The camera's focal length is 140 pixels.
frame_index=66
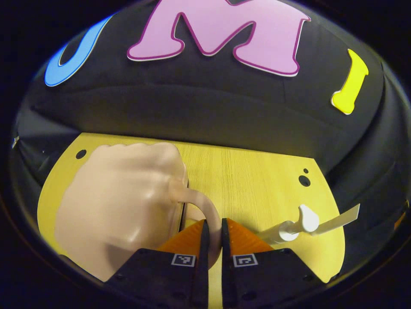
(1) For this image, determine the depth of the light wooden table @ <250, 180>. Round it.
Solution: Approx. 16 inches.
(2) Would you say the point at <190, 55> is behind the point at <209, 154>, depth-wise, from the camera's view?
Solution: No.
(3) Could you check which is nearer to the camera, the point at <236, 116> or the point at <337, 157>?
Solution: The point at <236, 116>.
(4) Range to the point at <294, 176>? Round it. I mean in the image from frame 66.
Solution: Approx. 17 inches.
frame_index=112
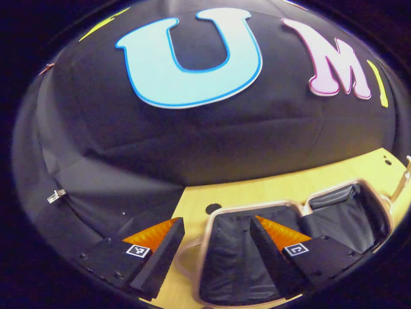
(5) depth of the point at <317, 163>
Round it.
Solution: Approx. 15 inches.
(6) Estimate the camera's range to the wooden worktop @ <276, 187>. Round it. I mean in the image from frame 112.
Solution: Approx. 16 inches.
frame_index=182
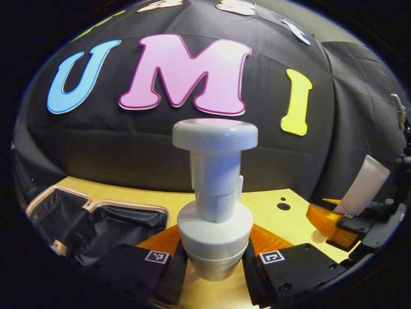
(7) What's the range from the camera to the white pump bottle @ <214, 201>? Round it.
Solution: Approx. 3 inches.
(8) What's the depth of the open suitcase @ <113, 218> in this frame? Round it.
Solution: Approx. 11 inches.
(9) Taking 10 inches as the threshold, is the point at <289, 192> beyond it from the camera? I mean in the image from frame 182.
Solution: Yes.
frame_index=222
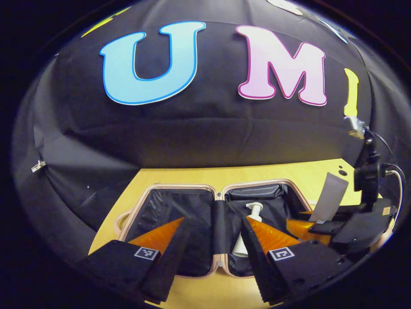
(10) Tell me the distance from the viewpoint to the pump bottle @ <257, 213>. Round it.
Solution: Approx. 12 inches.
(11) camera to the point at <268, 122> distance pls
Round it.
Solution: Approx. 16 inches.
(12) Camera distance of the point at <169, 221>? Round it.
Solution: Approx. 12 inches.
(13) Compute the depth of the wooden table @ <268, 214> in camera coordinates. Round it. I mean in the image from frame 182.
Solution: Approx. 16 inches.
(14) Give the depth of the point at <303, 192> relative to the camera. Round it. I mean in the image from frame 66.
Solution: Approx. 15 inches.
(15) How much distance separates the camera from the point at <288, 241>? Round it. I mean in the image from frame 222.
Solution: Approx. 3 inches.
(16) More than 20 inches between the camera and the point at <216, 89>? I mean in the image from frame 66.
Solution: No.
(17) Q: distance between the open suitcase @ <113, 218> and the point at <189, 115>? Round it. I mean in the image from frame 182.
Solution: Approx. 16 inches.
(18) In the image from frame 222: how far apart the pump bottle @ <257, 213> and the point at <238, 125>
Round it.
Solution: Approx. 12 inches.
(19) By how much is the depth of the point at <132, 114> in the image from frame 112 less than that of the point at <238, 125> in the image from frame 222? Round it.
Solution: 5 inches.
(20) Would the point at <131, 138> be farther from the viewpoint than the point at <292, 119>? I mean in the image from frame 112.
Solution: Yes.
